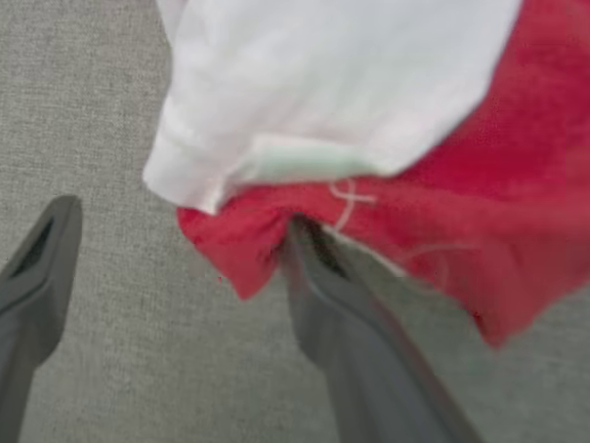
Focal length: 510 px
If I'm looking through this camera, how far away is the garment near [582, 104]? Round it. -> 12 cm
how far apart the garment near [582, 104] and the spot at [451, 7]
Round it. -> 4 cm
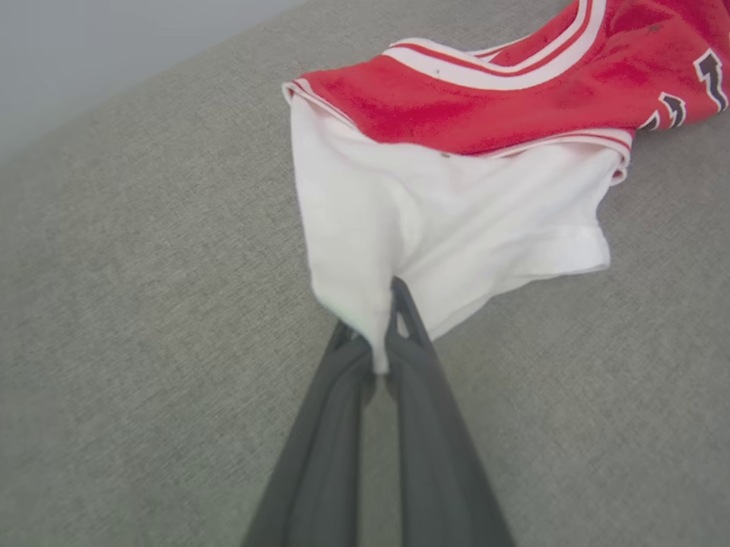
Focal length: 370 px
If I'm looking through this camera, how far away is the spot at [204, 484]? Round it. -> 14 cm
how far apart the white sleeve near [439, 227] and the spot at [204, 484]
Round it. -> 13 cm
